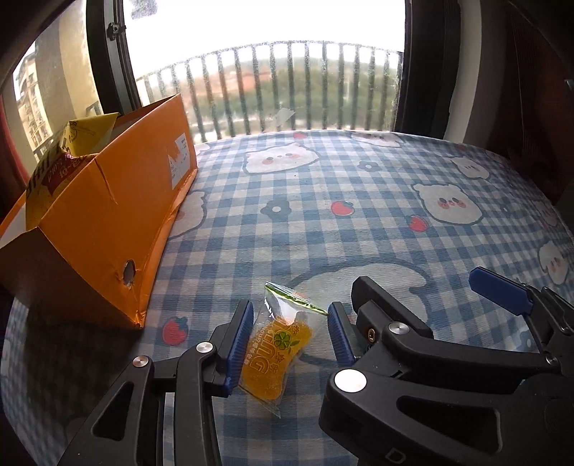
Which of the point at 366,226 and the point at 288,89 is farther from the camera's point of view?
the point at 288,89

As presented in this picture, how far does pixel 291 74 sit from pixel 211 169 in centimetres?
37.4

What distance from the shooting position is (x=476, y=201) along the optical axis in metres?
0.209

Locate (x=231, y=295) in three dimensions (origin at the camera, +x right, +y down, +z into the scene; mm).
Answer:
(-40, 32, 148)

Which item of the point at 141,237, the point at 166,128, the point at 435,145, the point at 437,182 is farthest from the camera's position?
the point at 435,145

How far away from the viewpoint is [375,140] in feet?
1.018

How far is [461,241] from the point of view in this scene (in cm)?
16.9

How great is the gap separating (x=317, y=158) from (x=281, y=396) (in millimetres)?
262

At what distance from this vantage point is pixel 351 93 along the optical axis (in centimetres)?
45.4

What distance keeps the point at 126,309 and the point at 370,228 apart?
0.207m

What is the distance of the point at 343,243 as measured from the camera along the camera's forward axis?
0.573 ft

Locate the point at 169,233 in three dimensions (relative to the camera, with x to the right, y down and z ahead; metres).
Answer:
(-0.117, -0.016, 0.193)

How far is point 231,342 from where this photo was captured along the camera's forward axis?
0.256 feet

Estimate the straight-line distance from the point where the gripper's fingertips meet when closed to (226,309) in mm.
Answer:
44

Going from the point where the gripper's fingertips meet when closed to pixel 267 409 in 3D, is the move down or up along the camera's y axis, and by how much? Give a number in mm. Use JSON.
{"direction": "down", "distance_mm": 54}

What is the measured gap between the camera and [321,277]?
0.155 m

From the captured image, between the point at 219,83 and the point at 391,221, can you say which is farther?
the point at 219,83

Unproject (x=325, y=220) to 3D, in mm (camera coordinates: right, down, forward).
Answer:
(32, -26, 192)

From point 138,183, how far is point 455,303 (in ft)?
0.899

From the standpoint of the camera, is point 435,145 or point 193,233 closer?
point 193,233

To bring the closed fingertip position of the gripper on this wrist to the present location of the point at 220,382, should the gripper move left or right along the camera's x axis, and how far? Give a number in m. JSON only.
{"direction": "left", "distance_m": 0.023}

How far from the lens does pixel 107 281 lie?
0.358 feet

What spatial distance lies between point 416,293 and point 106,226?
0.742 feet

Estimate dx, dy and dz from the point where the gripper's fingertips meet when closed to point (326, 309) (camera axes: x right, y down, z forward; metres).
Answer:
(0.024, 0.004, 0.009)

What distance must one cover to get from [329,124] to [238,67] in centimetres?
29.0

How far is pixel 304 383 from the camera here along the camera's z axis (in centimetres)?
10.9

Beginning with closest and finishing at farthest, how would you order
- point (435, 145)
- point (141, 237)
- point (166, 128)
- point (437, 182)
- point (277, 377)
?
point (277, 377) < point (141, 237) < point (166, 128) < point (437, 182) < point (435, 145)
